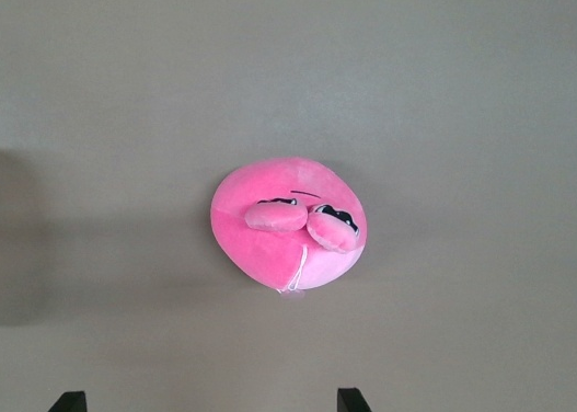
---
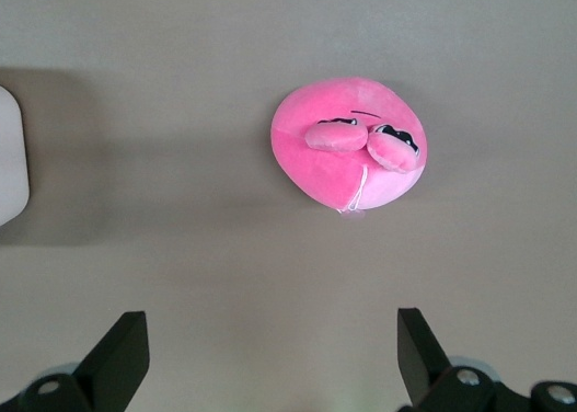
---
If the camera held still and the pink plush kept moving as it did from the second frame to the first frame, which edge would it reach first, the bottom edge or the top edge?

the bottom edge

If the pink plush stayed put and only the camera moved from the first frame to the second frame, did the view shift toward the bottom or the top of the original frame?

the bottom

